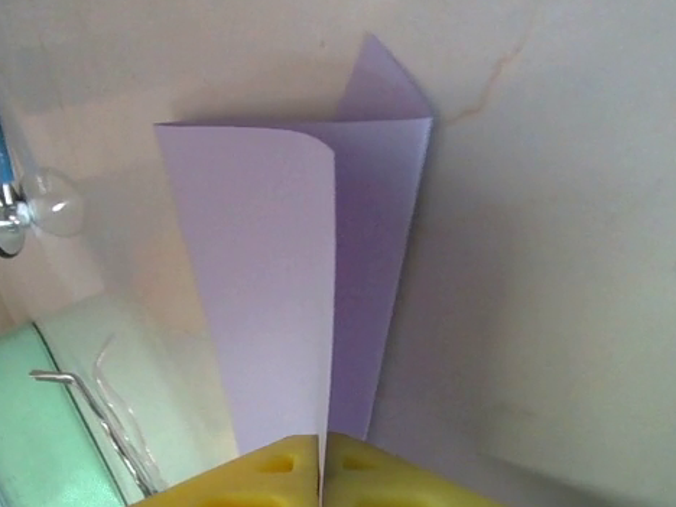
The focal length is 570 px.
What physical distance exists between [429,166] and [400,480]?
4.3 centimetres

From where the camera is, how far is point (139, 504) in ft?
0.221

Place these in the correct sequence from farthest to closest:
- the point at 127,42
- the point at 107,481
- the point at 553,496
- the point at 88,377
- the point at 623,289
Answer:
1. the point at 107,481
2. the point at 88,377
3. the point at 127,42
4. the point at 553,496
5. the point at 623,289

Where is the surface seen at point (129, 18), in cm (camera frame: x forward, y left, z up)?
(13.5, 5.0, 5.7)

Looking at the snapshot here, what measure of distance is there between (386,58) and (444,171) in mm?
18

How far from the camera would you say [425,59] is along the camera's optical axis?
0.075 m

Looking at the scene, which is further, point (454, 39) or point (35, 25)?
point (35, 25)

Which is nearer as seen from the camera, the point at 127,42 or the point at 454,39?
the point at 454,39

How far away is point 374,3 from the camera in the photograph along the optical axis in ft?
0.254

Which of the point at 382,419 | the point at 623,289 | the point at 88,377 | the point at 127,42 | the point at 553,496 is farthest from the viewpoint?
the point at 88,377

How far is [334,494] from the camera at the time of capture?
7.1 centimetres

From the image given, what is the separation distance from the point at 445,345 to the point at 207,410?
136 millimetres

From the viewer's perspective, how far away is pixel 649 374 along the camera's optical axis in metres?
0.067

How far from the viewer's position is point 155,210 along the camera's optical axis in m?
0.169

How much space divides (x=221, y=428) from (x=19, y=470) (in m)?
0.356

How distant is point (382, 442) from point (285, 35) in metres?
0.082

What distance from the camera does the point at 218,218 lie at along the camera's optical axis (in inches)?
5.27

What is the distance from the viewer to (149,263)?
0.193 metres

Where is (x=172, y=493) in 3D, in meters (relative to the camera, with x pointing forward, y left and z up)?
(0.070, 0.021, -0.030)

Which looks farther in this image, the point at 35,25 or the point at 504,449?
the point at 35,25

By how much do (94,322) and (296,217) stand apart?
236mm

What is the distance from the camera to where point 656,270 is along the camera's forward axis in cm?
6.2

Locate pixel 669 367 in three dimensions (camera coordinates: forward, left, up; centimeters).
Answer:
(6.5, -3.7, -1.3)
